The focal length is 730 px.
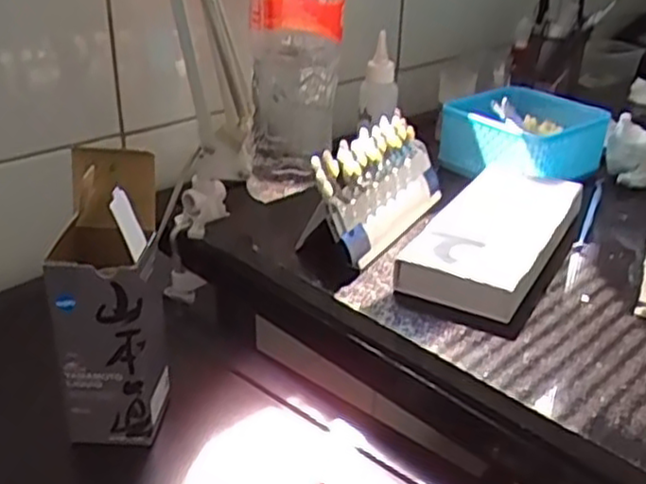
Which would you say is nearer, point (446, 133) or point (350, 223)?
point (350, 223)

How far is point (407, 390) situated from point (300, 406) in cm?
8.6

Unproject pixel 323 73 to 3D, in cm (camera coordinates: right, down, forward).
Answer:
(0.1, -15.2, 66.2)

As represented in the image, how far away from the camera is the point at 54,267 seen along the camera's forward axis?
430 mm

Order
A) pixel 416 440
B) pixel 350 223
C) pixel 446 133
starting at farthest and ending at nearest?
pixel 446 133
pixel 350 223
pixel 416 440

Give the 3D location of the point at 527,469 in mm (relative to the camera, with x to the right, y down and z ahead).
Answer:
(124, 138, 440)

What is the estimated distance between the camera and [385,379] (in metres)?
0.504

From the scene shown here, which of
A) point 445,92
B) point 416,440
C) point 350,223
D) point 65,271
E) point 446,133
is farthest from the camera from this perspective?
point 445,92

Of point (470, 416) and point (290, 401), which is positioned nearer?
point (470, 416)

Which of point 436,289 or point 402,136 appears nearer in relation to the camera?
point 436,289

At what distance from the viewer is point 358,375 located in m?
0.522

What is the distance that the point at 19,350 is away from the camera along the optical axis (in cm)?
58.3

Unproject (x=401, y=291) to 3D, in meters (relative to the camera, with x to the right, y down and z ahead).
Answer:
(0.058, 0.037, 0.540)

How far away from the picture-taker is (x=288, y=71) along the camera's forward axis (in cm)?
65.9

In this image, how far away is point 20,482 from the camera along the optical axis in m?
0.569

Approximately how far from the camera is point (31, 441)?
57.5 cm

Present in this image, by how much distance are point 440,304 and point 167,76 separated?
15.60 inches

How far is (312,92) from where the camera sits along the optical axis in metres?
0.678

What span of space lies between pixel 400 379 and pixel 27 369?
0.976 feet

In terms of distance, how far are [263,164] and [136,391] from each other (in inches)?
11.61

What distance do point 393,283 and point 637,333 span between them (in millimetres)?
172

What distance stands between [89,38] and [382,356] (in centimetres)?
46.1

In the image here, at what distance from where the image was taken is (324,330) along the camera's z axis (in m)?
0.541
